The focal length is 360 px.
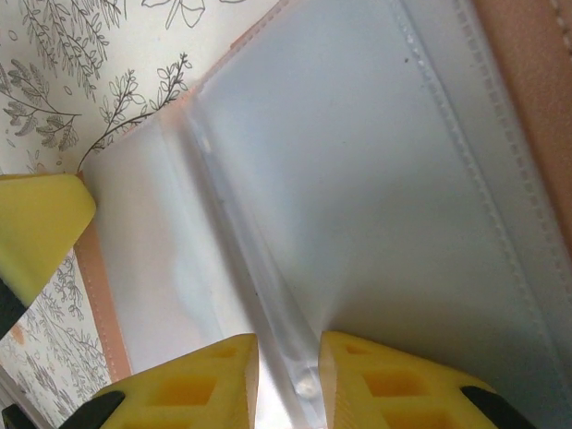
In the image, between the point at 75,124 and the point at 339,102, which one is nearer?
the point at 339,102

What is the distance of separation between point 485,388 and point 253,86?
0.266ft

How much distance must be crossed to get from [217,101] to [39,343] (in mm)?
241

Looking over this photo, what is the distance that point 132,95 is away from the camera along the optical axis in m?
0.12

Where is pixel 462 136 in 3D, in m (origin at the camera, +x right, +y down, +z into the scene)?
(0.033, -0.014, 0.066)

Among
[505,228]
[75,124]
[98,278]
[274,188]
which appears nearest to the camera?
[505,228]

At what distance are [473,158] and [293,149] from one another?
1.56 inches

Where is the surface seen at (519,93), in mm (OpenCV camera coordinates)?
(39, -20, 59)

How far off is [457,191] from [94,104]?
0.420ft

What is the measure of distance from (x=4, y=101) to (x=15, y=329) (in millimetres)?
180

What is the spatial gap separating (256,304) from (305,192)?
3.9 cm

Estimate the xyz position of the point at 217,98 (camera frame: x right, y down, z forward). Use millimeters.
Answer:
(-19, -32, 98)

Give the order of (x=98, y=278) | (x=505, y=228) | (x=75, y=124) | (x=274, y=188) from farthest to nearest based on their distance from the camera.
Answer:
1. (x=98, y=278)
2. (x=75, y=124)
3. (x=274, y=188)
4. (x=505, y=228)

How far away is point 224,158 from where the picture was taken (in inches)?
3.99

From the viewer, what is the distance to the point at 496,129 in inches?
2.46

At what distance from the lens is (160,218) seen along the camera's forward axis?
12.4 cm

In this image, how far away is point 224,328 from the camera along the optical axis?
11.8cm

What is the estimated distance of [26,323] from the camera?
0.25 m

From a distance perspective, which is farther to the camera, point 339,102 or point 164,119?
point 164,119

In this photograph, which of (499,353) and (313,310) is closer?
(499,353)

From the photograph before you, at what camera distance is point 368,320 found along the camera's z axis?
8.7 cm

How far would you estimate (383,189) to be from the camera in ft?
0.25

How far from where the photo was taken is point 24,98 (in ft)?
0.54
